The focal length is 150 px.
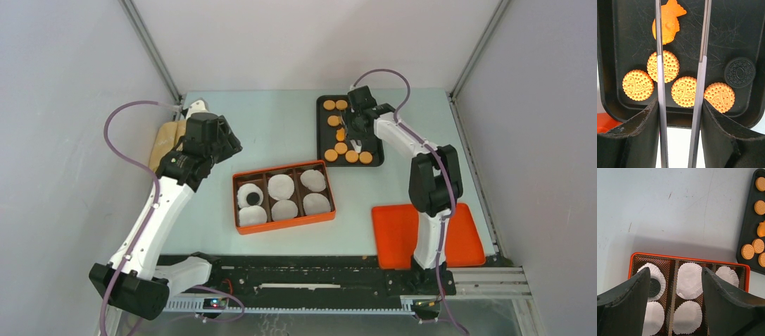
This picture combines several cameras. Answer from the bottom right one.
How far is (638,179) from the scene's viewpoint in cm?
38.5

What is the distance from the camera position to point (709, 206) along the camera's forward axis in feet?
1.49

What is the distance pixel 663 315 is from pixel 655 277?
0.10 meters

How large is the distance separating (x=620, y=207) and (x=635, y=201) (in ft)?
0.14

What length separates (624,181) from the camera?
1.223ft

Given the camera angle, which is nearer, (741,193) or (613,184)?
(613,184)

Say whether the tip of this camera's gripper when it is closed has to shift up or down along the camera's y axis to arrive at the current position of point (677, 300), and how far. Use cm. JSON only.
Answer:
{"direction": "down", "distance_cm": 10.8}

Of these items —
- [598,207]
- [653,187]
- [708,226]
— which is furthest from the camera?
[708,226]

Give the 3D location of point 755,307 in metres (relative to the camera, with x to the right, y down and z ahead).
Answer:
(0.023, 0.017, 0.046)

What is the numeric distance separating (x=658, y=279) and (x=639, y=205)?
7.66 inches

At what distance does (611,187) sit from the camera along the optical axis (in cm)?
36.2

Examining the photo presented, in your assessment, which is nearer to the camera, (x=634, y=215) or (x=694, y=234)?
(x=634, y=215)

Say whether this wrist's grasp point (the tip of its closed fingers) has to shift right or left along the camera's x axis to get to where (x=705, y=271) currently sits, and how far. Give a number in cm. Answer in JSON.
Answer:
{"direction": "right", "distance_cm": 2.6}

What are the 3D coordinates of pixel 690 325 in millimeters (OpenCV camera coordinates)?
(24, 192, 394)

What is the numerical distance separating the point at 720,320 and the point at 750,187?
52.8 centimetres

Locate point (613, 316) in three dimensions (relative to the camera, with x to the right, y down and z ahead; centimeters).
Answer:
(-2.8, 2.7, 6.2)

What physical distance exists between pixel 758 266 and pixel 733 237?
13.4 cm

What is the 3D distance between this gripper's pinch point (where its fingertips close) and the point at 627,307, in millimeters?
75

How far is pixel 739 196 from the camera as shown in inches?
19.53

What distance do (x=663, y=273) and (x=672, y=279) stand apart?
0.098ft

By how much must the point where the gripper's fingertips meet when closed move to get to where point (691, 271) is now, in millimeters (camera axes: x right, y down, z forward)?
(33, 34, 261)

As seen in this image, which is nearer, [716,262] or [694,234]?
[716,262]

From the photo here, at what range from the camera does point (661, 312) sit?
371 millimetres

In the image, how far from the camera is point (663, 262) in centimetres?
38.6

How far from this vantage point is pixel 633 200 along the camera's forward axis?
1.241ft

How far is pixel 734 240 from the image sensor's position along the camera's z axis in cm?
48.0

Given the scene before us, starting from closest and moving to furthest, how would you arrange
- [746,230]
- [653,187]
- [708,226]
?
[653,187]
[708,226]
[746,230]
